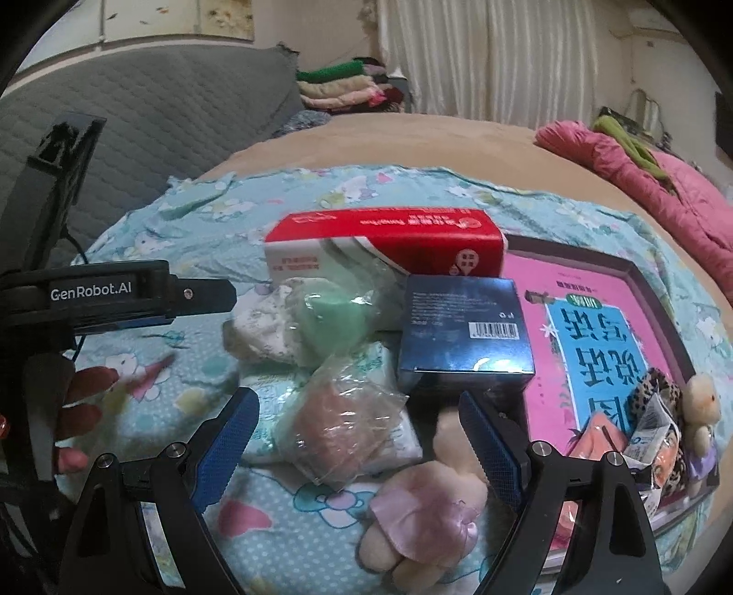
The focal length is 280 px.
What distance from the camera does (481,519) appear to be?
0.123 meters

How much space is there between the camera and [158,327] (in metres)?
0.240

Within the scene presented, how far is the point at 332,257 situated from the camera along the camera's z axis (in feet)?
0.639

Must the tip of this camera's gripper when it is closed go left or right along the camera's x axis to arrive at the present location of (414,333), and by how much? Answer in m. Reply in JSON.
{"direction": "right", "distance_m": 0.027}

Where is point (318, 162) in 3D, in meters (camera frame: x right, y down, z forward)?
(-0.103, -0.360, 0.603)

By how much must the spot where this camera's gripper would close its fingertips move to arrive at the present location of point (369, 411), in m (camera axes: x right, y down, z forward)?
(0.003, 0.011, 0.002)

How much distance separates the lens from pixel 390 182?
0.482m

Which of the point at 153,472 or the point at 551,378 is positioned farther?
the point at 551,378

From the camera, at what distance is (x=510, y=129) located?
108.6cm

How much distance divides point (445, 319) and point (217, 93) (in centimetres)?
118.5

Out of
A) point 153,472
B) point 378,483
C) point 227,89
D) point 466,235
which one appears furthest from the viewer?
point 227,89

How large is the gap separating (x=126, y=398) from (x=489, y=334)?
0.968ft

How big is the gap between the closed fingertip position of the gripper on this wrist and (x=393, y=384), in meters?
0.034

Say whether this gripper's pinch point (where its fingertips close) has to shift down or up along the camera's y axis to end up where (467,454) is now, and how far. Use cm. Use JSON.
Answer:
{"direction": "down", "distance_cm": 3.8}

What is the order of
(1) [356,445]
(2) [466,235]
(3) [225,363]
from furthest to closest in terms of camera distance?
(3) [225,363] > (2) [466,235] > (1) [356,445]

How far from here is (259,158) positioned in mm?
708

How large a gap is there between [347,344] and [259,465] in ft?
0.326

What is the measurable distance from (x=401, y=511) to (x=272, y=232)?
0.207 metres

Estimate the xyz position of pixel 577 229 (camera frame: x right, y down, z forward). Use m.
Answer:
(0.355, -0.138, 0.349)

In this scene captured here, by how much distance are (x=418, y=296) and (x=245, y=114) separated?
1235 millimetres

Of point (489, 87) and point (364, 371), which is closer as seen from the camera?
point (364, 371)

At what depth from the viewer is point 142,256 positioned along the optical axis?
0.356 meters

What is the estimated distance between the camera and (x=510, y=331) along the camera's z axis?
0.470ft

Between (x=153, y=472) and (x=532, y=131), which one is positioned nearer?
(x=153, y=472)

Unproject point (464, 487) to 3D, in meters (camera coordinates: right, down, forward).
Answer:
(0.052, 0.087, 0.116)

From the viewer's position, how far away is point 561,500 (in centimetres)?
4.6

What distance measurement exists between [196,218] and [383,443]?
1.670 feet
